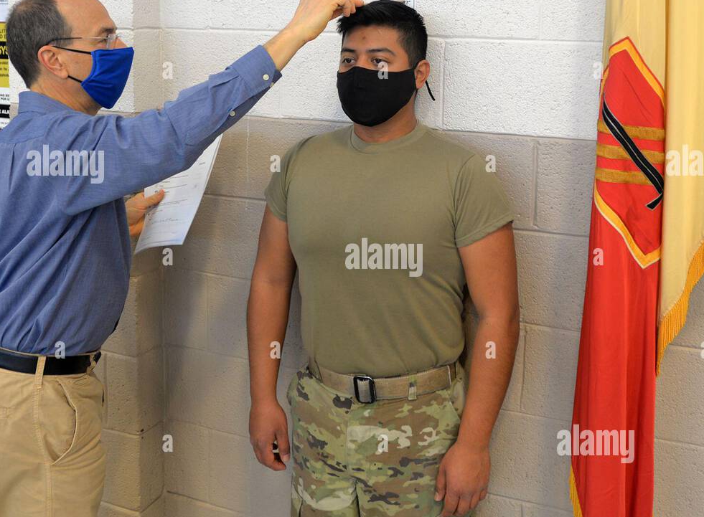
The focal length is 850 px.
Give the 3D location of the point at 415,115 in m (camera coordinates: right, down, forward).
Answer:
(0.16, -0.35, 2.09)

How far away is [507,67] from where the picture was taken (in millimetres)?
1984

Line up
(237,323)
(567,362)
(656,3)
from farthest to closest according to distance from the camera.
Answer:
(237,323)
(567,362)
(656,3)

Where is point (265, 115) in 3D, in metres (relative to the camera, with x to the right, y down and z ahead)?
(-0.23, -0.38, 2.30)

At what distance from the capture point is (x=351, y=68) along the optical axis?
6.28ft

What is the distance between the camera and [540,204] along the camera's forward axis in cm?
200

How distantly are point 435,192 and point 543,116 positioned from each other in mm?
333

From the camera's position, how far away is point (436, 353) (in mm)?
1941

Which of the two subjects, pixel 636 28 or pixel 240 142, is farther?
pixel 240 142

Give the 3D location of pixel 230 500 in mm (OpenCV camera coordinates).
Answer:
(-357, 715, 2507)

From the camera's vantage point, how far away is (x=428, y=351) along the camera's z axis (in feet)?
6.34

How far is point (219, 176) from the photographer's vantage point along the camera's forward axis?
239cm

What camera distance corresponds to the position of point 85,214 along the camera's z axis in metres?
1.86

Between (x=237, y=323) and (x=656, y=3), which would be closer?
(x=656, y=3)

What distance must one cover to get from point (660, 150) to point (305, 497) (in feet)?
3.70

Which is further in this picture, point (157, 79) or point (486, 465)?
point (157, 79)

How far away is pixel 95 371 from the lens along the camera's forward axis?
2.52m

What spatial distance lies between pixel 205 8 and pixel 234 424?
1.15m

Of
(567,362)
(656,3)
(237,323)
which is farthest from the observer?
(237,323)

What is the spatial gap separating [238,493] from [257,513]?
0.08 meters

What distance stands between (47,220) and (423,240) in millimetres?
795

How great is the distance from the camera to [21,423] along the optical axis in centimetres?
188

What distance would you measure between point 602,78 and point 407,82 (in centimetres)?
42
